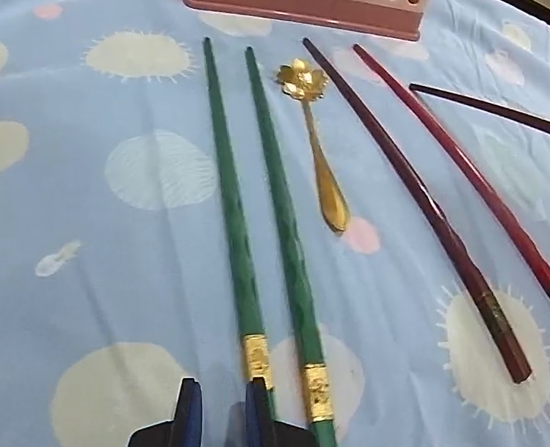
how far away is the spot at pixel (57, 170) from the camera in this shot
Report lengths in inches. Close to 6.9 inches.
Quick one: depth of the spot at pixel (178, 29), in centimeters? 26.9 centimeters.
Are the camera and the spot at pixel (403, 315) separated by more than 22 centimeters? no
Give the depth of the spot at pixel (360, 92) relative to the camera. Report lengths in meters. It's 0.257 meters away.
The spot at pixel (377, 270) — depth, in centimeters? 17.5 centimeters from the camera.
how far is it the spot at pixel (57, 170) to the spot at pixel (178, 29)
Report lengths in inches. Looks like 5.6 inches.
